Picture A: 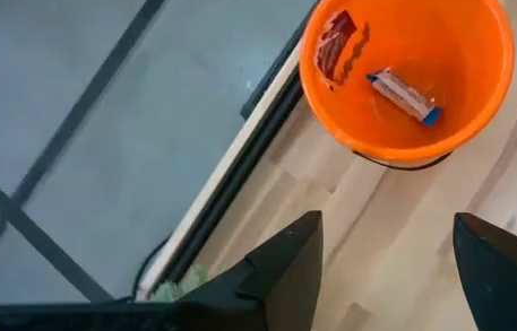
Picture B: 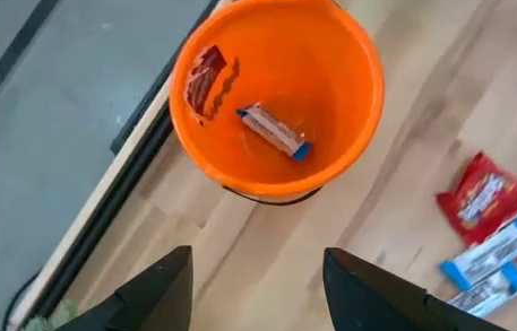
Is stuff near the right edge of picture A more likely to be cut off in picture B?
No.
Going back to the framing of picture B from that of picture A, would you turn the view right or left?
Right.
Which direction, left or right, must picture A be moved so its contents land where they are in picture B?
Left.
